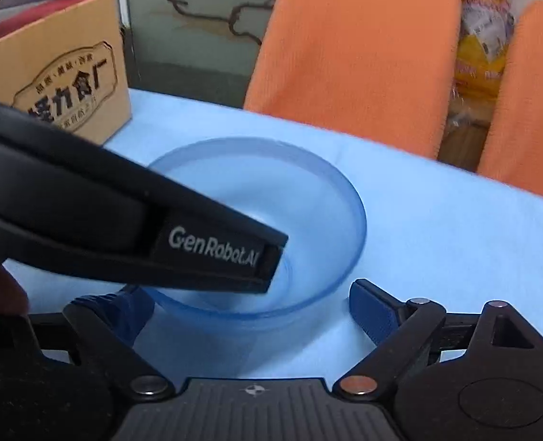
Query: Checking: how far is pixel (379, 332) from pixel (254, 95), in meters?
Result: 0.656 m.
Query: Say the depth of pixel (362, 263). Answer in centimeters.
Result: 18.5 cm.
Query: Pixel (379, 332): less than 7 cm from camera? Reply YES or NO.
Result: NO.
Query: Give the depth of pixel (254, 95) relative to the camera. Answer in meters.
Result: 0.697 m.
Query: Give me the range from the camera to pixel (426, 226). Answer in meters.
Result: 0.205 m.
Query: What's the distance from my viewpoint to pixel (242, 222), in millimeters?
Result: 97 mm.
